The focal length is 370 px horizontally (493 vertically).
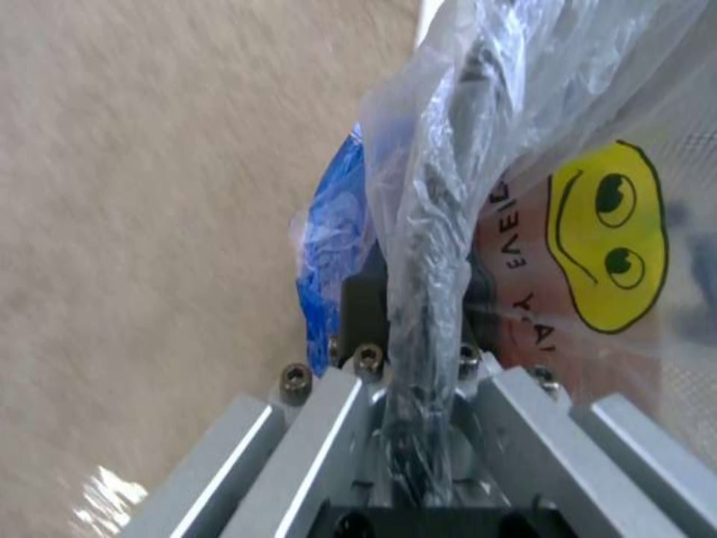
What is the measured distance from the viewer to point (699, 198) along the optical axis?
15.9 centimetres

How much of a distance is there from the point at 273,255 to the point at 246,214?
38 mm

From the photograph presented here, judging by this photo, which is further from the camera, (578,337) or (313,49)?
(313,49)

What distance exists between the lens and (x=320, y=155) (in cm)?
36.8

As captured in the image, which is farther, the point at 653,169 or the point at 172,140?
the point at 172,140

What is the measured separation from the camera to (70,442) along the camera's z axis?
0.966ft

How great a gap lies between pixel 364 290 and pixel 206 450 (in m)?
0.065

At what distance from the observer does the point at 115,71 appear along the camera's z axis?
33.0 centimetres

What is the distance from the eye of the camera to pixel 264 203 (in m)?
0.350

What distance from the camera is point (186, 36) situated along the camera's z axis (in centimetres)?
34.8

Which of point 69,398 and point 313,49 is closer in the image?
point 69,398

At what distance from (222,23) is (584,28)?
13.61 inches

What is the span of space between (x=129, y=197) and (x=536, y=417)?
350 mm

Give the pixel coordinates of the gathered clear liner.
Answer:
(440,224)

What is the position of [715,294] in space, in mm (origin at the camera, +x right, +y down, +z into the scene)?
(164, 10, 166)

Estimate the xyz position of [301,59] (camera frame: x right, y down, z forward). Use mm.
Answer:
(-57, -159, 373)

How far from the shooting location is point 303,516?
0.207 feet

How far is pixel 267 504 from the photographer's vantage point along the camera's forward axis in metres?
0.061
